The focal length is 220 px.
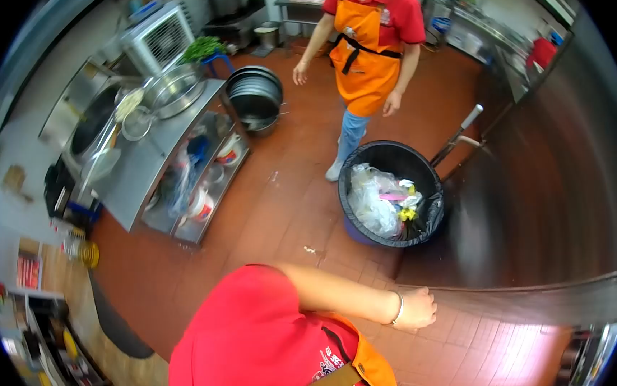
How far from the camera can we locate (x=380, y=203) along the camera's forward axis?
107.6 cm

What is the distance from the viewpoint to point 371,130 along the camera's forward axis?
61.76 inches

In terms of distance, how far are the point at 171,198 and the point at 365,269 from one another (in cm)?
127.8

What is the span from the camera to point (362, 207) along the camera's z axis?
109.5 centimetres

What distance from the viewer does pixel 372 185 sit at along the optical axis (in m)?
1.090

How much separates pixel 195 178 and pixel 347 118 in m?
0.952

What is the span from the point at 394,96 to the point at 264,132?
111.1cm

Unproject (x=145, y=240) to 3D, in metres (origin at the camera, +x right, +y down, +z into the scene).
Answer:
(-1.352, 0.375, 1.433)

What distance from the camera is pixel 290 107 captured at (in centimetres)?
180.1

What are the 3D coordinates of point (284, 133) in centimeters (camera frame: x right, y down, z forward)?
(-19.3, -47.8, 174.1)

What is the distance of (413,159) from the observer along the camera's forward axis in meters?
1.037

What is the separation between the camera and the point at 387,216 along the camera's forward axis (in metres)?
1.029

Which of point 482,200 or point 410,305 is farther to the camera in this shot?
point 482,200

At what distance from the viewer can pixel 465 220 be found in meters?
0.882

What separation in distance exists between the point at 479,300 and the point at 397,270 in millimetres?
590

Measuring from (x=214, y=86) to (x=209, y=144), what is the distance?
0.387 m

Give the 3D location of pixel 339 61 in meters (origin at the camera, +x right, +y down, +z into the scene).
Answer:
(0.148, -0.639, 0.931)

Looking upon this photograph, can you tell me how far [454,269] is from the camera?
92.5cm

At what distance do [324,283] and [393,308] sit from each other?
124mm
